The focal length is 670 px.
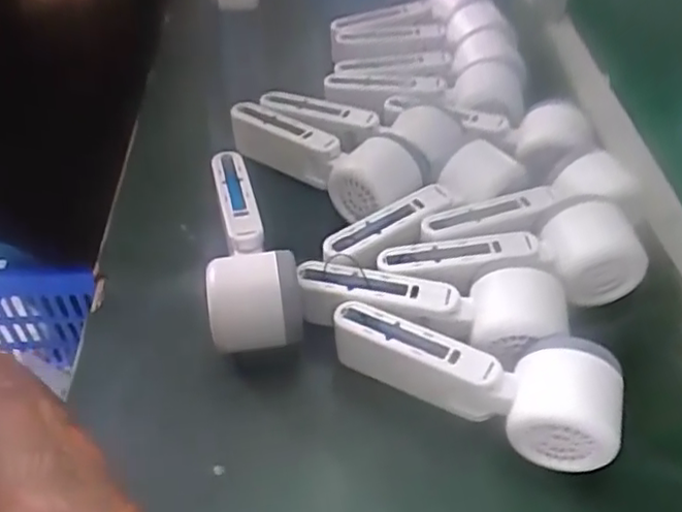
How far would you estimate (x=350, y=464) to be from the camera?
0.377 meters

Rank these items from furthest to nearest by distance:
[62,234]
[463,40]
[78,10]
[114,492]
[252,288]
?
1. [62,234]
2. [463,40]
3. [78,10]
4. [252,288]
5. [114,492]

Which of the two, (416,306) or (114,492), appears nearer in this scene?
(114,492)

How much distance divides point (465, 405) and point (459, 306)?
0.060 meters

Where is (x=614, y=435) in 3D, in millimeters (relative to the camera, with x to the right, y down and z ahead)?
(142, 93, 347)

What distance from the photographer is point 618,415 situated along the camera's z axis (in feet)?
1.161

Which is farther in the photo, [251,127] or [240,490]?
[251,127]

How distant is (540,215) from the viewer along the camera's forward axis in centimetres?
44.8

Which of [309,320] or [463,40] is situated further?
[463,40]

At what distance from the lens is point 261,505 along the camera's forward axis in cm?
36.3

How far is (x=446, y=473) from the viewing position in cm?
36.4

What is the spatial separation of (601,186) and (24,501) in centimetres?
39.4

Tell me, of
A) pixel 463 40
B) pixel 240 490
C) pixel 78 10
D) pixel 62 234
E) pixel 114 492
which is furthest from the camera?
pixel 62 234

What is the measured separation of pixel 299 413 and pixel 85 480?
0.136 meters

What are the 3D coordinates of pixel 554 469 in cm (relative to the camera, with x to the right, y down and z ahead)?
(11.7, 11.7, 36.7)

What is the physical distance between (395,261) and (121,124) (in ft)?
1.018

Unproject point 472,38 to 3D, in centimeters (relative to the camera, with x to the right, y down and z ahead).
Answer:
(11.6, -19.1, 59.4)

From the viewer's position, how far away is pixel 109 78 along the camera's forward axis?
1.854 feet

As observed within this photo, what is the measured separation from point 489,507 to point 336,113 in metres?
0.317

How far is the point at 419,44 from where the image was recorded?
0.604 meters

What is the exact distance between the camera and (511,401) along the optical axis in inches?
14.50

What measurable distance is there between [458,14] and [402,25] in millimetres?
54

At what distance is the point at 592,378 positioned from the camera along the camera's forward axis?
1.165ft
